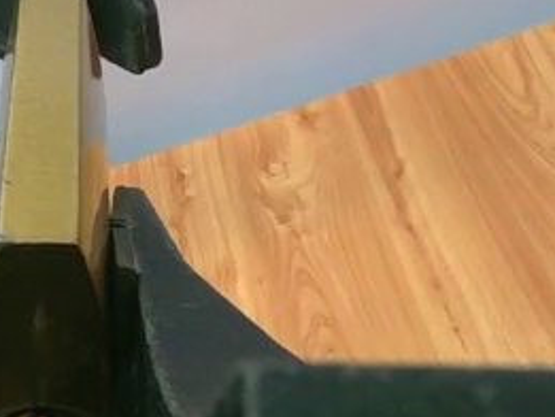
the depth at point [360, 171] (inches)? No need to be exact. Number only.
30
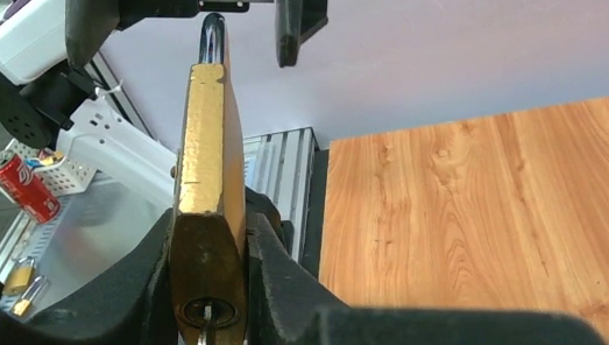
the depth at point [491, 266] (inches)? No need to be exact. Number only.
23
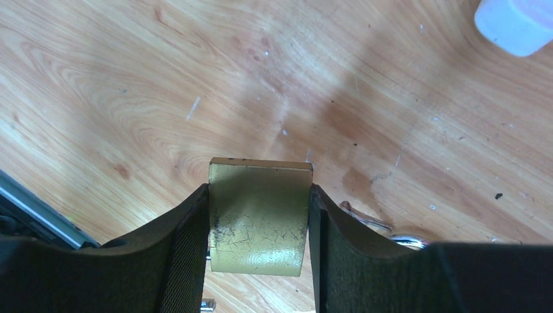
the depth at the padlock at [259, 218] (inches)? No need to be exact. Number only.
5
